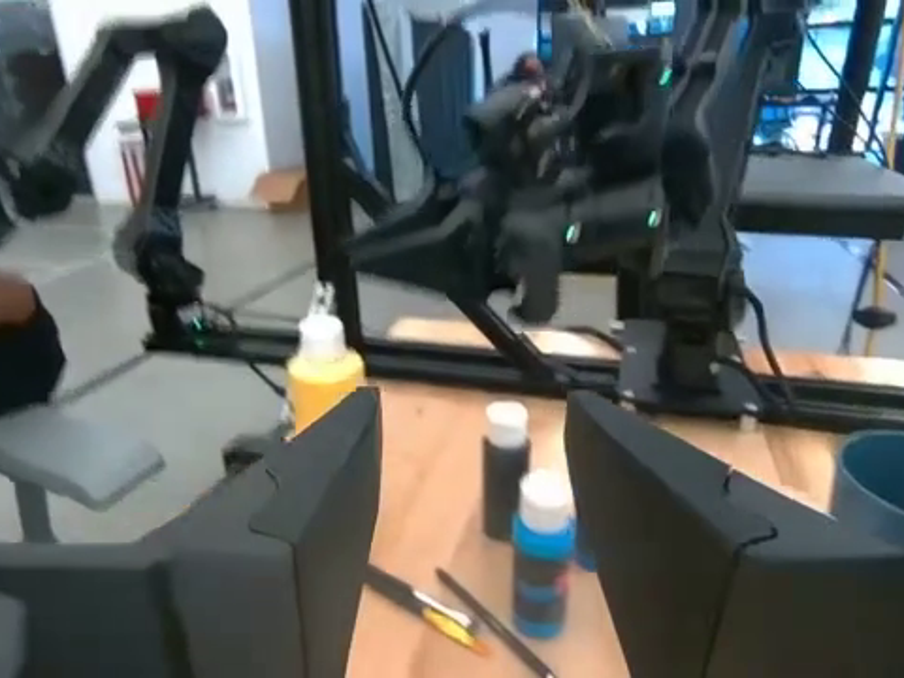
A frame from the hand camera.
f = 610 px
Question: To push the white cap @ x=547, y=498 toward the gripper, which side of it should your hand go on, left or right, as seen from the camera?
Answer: right

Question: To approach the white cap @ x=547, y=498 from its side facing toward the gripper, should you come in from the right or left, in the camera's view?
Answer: left

